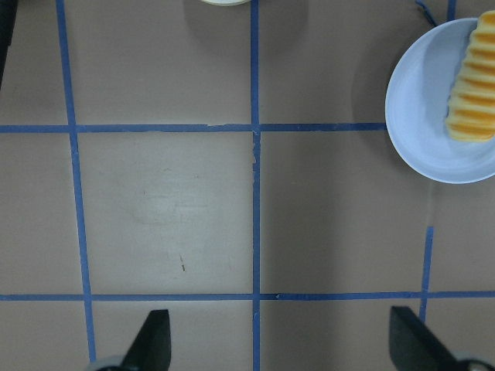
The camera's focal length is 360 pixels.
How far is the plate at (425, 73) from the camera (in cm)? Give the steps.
Actual size ≈ 18.6 cm
Edge pixels: (426, 33), (447, 182)
Size in pixels = √((447 − 426)² + (182 − 33)²) = 150 px
Distance = focal length × actual size / size in pixels = 360 × 18.6 / 150 = 44.6 cm
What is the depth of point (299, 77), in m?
0.457
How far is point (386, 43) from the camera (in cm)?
45.2
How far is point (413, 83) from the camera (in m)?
0.459
